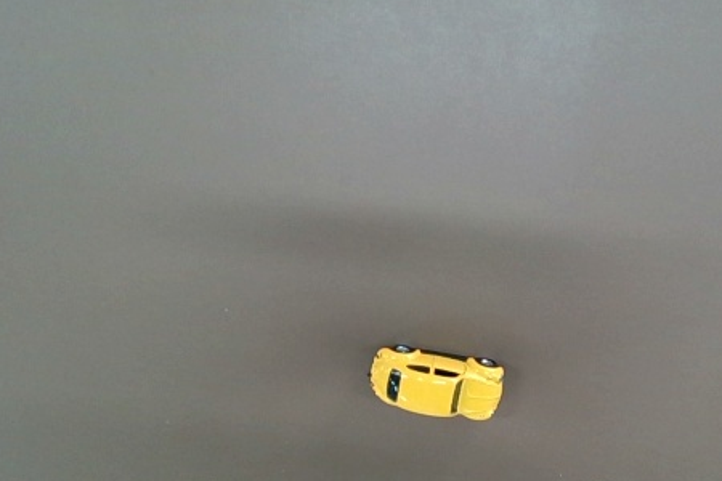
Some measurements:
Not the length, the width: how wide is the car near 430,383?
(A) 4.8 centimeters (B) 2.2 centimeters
A
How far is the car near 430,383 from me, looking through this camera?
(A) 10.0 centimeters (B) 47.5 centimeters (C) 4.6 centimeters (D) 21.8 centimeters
B
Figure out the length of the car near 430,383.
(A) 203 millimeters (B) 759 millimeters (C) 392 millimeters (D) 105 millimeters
D
